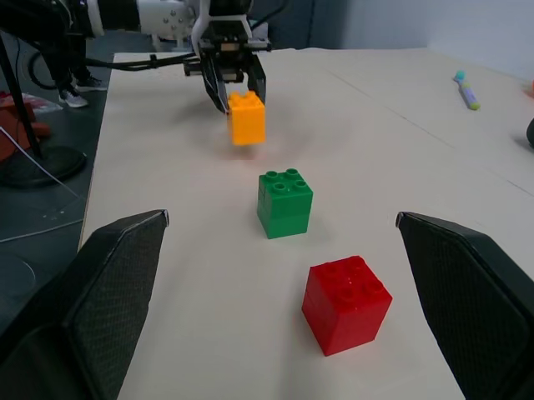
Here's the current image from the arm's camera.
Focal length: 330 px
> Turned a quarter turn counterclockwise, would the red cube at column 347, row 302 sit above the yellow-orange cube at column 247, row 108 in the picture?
yes
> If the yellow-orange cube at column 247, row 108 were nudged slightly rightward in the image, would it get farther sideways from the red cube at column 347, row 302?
no
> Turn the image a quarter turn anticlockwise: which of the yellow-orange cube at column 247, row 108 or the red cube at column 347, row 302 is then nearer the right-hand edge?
the red cube
